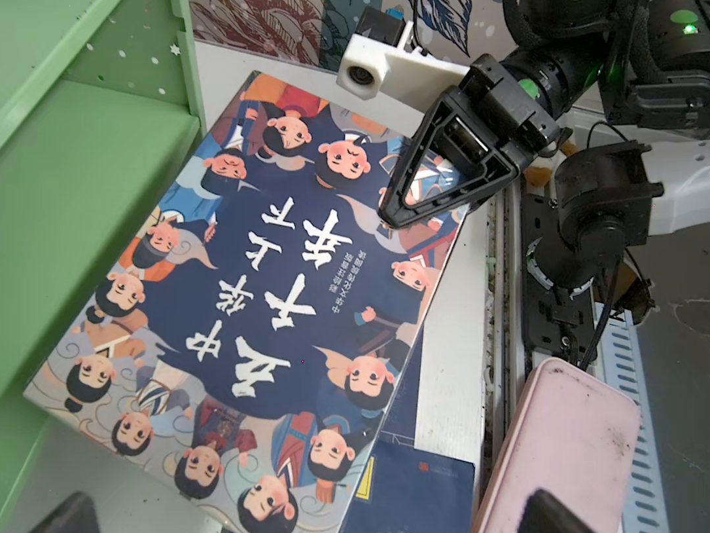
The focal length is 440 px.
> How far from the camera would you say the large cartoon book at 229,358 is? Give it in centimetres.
24.8 centimetres.
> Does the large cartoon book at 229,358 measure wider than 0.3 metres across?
No.
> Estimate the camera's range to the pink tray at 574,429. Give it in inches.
15.0 inches.
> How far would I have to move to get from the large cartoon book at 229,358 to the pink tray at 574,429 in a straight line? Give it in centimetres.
31.5 centimetres.
